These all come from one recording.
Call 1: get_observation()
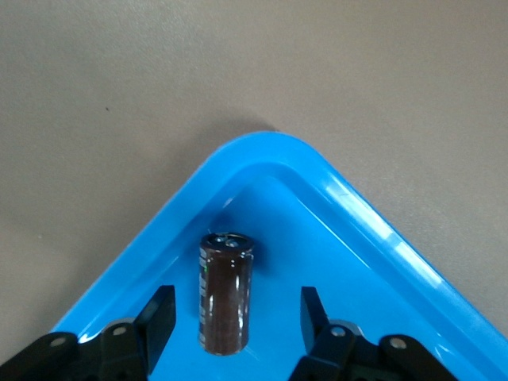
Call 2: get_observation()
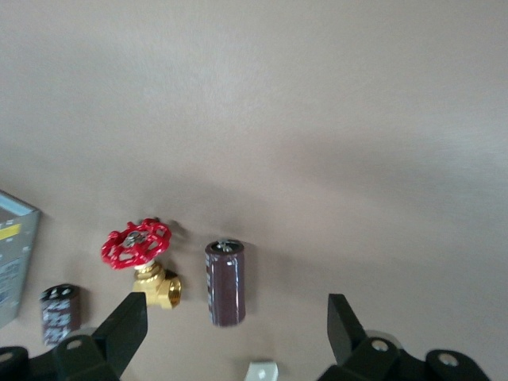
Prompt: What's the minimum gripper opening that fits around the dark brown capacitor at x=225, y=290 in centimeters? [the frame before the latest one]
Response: approximately 2.7 cm

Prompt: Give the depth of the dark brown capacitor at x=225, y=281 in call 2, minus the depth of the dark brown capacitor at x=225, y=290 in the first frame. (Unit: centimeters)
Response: 7.0 cm

